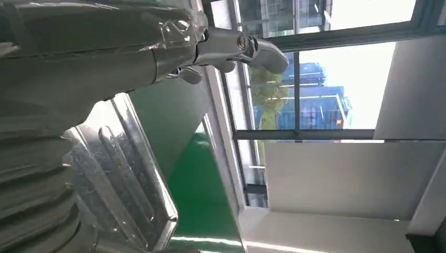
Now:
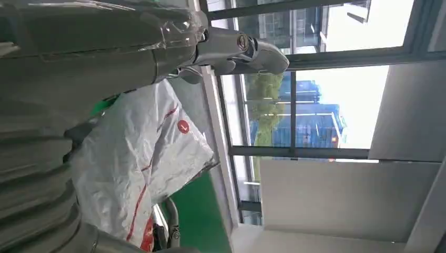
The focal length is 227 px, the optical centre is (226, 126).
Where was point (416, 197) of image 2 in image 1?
[422, 176]
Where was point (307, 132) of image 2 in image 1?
[312, 115]
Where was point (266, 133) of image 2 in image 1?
[270, 117]
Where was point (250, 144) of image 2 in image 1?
[254, 128]
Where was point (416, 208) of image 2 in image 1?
[421, 187]
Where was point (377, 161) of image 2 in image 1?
[383, 141]
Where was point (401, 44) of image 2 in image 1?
[409, 19]
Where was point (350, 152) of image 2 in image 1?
[355, 132]
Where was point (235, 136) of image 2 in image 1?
[239, 120]
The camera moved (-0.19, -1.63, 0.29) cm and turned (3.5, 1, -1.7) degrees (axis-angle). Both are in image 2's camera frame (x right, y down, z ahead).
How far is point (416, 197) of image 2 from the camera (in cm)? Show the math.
Match in image 1: (422, 176)
Lens distortion: small
Without the rotation = (422, 176) rotated by (-3.5, -1, 1.7) degrees = (417, 196)
Disparity in x = 417 - 416 = 1 px, too small to triangulate
Depth: about 251.3 cm
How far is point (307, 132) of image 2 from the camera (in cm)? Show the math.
Match in image 1: (312, 115)
Lens distortion: small
Without the rotation = (312, 115) rotated by (-3.5, -1, 1.7) degrees = (308, 131)
Disparity in x = 308 - 307 = 1 px, too small to triangulate
Depth: about 279.9 cm
